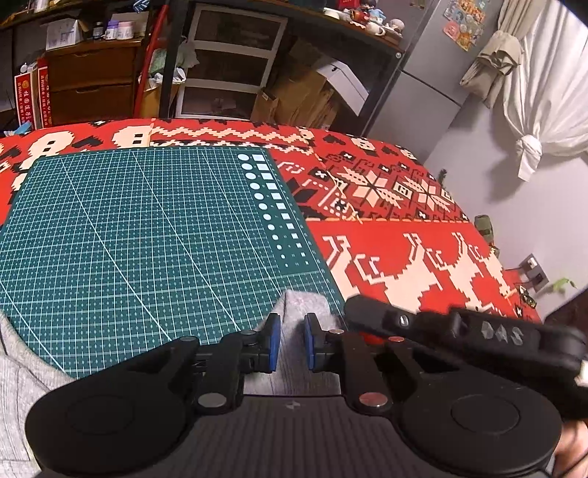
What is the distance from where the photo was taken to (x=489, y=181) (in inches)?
45.76

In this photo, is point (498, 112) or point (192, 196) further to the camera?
point (498, 112)

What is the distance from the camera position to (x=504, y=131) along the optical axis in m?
1.009

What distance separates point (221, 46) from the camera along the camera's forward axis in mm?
1016

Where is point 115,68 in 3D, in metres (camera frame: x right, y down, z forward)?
(-0.765, -0.809, 0.772)

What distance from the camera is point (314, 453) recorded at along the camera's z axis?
0.144 ft

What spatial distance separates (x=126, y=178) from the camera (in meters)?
0.229

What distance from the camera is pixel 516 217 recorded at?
1.049 meters

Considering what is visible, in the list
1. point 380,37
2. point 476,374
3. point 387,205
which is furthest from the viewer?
point 380,37

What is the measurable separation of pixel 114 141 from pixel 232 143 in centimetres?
15.6

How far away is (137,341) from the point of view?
0.147m

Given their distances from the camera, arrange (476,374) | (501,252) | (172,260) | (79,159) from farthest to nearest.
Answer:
1. (501,252)
2. (79,159)
3. (172,260)
4. (476,374)

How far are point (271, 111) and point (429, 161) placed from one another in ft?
3.364

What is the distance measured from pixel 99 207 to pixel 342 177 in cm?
29.0

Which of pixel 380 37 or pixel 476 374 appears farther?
pixel 380 37

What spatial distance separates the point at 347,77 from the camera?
1020mm

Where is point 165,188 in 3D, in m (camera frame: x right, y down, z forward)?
(-0.123, -0.065, 0.236)

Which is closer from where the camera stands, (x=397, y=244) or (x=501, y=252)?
(x=397, y=244)

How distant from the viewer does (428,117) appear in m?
1.216

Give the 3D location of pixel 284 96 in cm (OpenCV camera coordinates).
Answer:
(-4.8, -79.1, 118.8)

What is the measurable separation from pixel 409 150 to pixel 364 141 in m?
1.144

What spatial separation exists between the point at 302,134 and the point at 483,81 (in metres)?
1.261

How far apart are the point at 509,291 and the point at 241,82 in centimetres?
145.9
